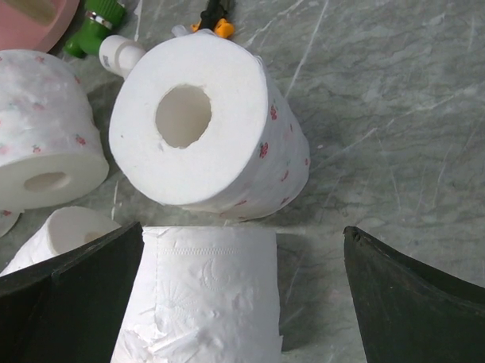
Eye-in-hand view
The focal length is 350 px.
Suppose a cable pulls the rose-dotted paper towel roll at pixel <37, 163> and the plain roll at pixel <199, 335> toward the lens at the same speed. Does the plain roll at pixel <199, 335> arrive first?
Yes.

If a photographer sorted just the rose-dotted paper towel roll at pixel <37, 163> and the plain roll at pixel <199, 335> into near and far layers, would the rose-dotted paper towel roll at pixel <37, 163> go in the foreground or the background?
The background.

Seen from the camera, which direction should I sweep my arm to get from the rose-dotted paper towel roll at pixel <37, 163> over to the plain roll at pixel <199, 335>: right or left?
Right.

To bring the rose-dotted paper towel roll at pixel <37, 163> toward the plain roll at pixel <199, 335>, should the gripper drag it rightward in the image?
Yes.

